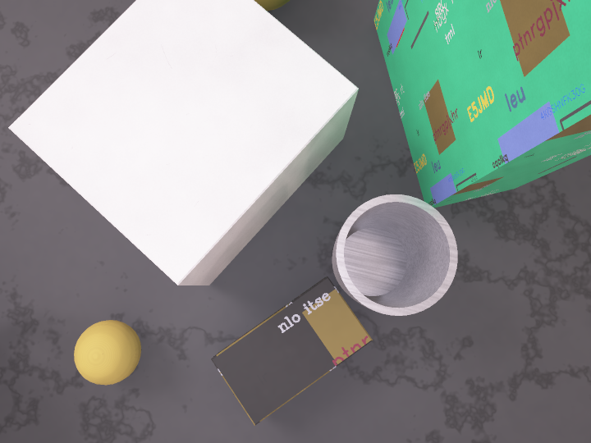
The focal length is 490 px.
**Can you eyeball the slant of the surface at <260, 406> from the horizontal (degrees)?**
0

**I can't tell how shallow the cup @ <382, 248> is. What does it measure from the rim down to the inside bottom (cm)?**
8.4

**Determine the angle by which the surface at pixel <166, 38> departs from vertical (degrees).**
90

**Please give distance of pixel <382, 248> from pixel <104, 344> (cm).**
18.7

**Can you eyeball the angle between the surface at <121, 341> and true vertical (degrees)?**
40

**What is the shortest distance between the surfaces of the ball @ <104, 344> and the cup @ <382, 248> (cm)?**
13.2

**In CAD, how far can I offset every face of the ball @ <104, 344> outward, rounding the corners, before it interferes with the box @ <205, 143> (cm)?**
5.1

